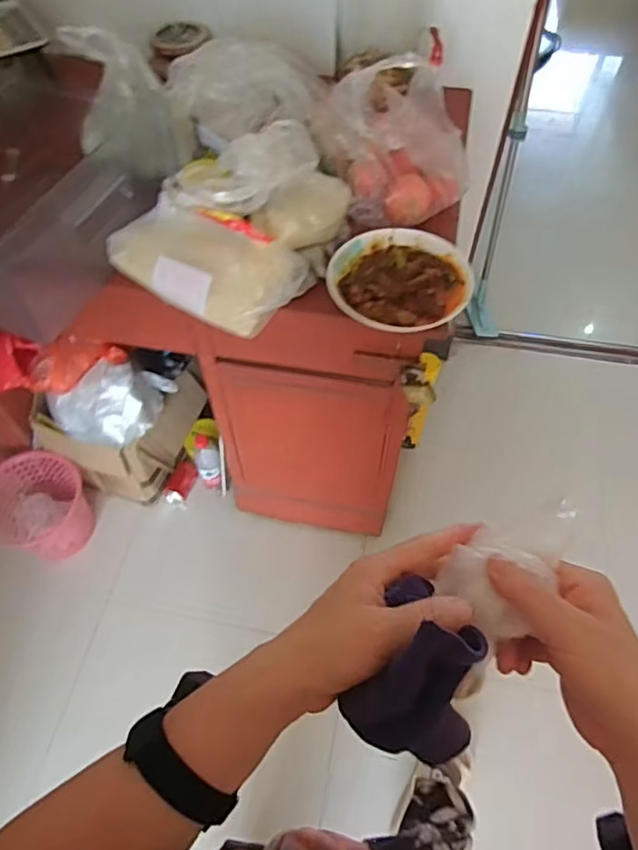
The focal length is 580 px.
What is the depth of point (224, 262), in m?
0.81
